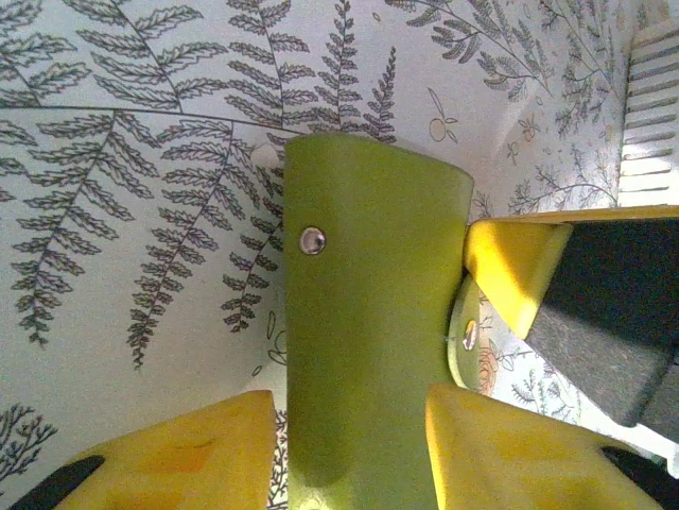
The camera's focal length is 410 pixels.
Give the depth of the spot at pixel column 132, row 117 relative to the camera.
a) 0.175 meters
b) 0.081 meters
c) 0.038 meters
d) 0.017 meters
b)
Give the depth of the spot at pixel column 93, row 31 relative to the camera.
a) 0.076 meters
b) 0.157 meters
a)
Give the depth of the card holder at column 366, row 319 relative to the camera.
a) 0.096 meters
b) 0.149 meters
a)
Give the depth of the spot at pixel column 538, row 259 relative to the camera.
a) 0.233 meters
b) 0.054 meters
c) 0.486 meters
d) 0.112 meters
d)
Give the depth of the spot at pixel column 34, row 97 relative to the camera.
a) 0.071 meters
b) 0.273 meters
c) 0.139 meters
a)
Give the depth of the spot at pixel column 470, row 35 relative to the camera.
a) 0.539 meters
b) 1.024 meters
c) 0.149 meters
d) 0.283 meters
c)
